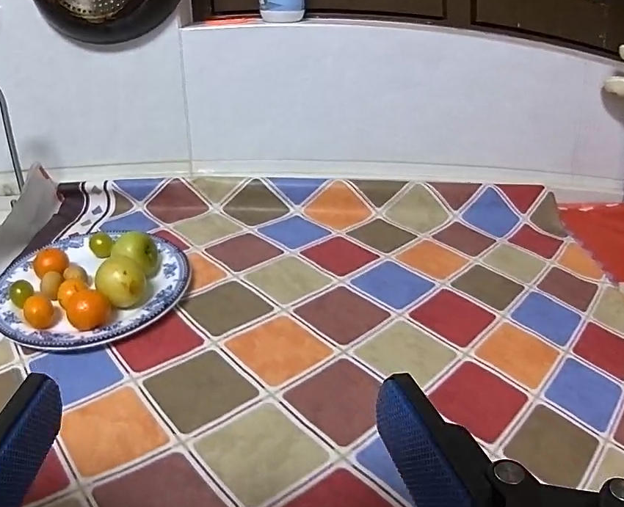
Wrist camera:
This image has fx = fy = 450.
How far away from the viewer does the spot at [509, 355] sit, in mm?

378 mm

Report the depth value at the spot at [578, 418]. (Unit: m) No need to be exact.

0.31 m

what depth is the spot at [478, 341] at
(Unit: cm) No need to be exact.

40 cm

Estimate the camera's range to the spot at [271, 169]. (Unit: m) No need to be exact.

0.62 m

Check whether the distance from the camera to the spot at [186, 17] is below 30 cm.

no

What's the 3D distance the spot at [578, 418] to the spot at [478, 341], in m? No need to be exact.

0.12 m

